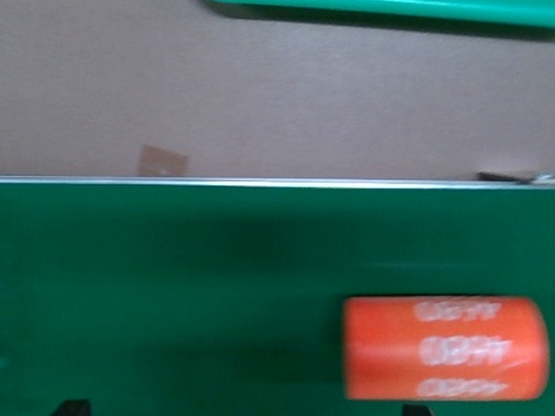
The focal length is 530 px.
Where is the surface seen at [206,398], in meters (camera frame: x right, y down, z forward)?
(-0.036, 0.096, 0.263)

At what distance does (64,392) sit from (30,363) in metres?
0.02

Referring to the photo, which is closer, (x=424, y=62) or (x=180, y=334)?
(x=180, y=334)

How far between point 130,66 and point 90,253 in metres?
0.12

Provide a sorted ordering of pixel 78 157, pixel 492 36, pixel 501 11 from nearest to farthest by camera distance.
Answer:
pixel 501 11 < pixel 492 36 < pixel 78 157

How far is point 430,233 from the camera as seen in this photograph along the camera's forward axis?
0.25 m

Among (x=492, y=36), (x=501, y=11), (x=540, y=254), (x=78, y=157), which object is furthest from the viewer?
(x=78, y=157)

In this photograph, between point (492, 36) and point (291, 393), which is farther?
point (492, 36)

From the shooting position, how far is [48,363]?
26.5 cm

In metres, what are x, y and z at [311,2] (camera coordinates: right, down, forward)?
(0.018, -0.110, 0.285)

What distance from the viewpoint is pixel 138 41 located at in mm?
315

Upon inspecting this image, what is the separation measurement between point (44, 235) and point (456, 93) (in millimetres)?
237

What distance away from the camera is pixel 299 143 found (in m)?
0.32

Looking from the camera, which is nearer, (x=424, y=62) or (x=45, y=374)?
(x=45, y=374)

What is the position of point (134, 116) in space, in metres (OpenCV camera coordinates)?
(-0.086, -0.055, 0.320)

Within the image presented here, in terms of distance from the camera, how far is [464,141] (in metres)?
0.31

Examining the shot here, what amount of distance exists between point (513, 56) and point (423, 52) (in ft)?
0.17

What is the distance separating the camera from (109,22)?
0.31m

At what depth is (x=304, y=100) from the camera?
12.33 inches

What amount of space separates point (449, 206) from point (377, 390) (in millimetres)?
91

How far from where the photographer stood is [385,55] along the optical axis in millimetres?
307

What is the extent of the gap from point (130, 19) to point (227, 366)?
20.5cm

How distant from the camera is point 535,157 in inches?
12.16
